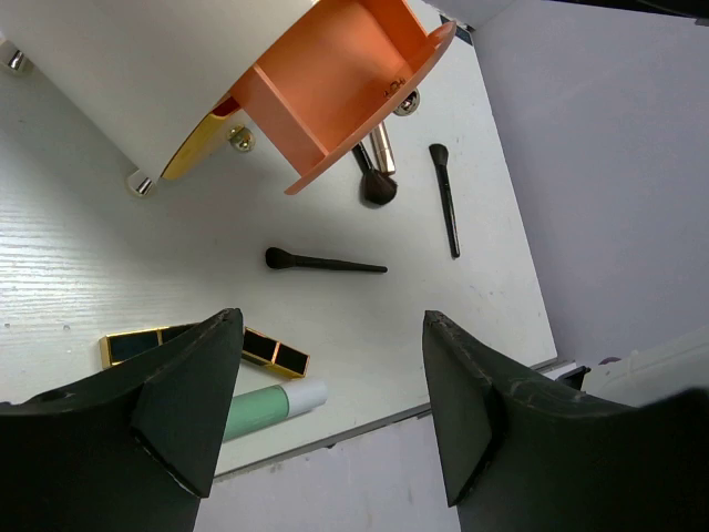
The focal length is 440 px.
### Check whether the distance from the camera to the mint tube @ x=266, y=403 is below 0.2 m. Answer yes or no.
No

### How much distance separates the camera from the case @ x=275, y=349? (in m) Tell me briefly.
Around 0.398 m.

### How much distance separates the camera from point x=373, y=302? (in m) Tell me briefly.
Close to 0.527 m.

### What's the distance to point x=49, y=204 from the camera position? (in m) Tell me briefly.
Close to 0.327 m.

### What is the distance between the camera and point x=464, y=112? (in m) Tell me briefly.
0.812 m from the camera.

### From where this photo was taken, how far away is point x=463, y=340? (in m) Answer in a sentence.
Its depth is about 0.112 m.

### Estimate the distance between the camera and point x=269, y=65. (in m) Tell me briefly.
Estimated at 0.260 m.

